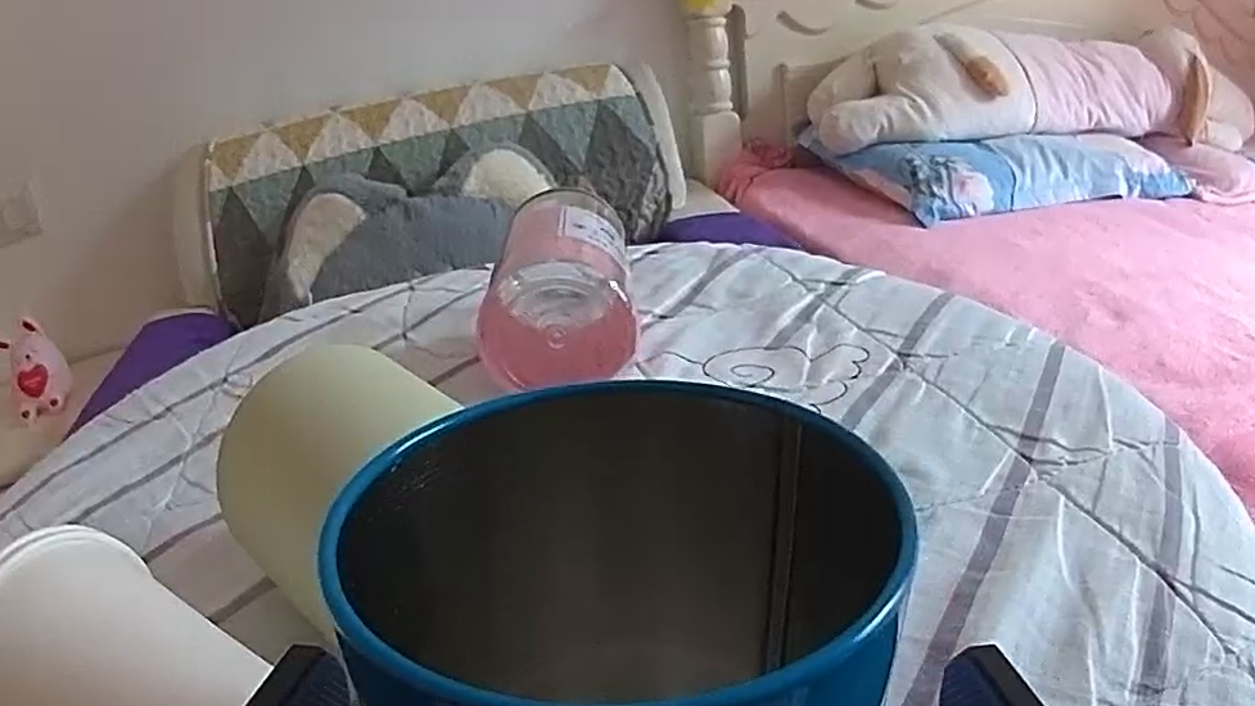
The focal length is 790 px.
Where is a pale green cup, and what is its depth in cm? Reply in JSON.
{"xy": [330, 451], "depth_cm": 19.3}
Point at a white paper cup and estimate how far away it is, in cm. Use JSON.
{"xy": [105, 669], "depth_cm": 13.5}
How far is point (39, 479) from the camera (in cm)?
32.4
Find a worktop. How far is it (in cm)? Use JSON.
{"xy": [1107, 489], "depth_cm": 24.1}
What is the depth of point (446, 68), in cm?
115.1
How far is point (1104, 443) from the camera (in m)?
0.265
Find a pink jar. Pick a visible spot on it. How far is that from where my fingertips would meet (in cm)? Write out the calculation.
Where the fingertips would meet: pixel (636, 640), depth ≈ 13.1 cm
Pink jar: pixel (558, 297), depth ≈ 31.7 cm
Forward = object depth − fingertip depth = 31.7 − 13.1 = 18.6 cm
Right of the fingertips ≈ -3.2 cm
Down from the fingertips ≈ -9.0 cm
Total distance = √(forward² + right² + down²) = √(18.6² + (-3.2)² + (-9.0)²) = 20.9 cm
